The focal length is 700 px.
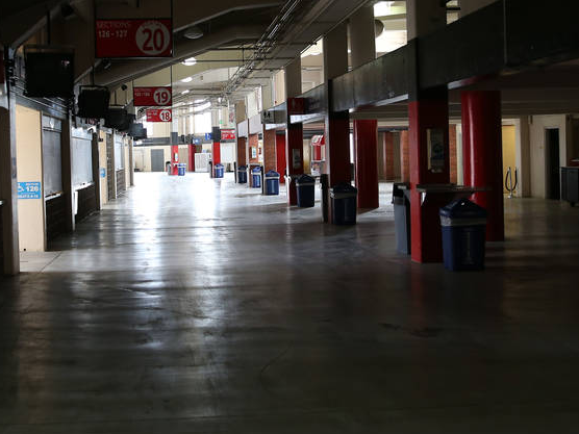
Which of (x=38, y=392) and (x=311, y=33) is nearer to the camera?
(x=38, y=392)

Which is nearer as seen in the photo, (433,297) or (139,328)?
(139,328)

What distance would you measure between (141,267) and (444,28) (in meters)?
5.39

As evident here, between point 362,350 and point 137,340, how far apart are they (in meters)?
1.97

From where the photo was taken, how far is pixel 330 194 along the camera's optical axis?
16.0 metres

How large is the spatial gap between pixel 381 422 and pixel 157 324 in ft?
10.0

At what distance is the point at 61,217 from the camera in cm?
1448

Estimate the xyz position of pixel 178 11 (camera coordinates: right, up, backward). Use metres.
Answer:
(-2.18, 4.03, -13.26)

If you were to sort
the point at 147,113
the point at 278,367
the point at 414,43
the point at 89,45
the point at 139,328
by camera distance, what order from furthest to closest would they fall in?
the point at 147,113
the point at 89,45
the point at 414,43
the point at 139,328
the point at 278,367

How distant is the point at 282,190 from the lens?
30.4m

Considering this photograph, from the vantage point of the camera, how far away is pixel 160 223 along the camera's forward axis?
668 inches

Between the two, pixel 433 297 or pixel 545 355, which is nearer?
pixel 545 355

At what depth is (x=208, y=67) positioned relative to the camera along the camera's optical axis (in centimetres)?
2832

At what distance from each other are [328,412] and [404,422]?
0.46m

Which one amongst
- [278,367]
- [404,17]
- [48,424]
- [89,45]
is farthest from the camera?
[404,17]

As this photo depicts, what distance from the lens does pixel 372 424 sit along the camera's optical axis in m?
4.37

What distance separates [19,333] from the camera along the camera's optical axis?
6.41 meters

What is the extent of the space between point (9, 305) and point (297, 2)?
760 centimetres

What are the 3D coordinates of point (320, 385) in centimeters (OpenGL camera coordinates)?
(20, -117, -503)

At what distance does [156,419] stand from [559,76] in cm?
770

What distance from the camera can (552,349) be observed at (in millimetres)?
5984

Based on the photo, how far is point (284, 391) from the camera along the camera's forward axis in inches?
193

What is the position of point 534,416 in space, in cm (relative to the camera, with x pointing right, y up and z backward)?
(146, -120, -452)
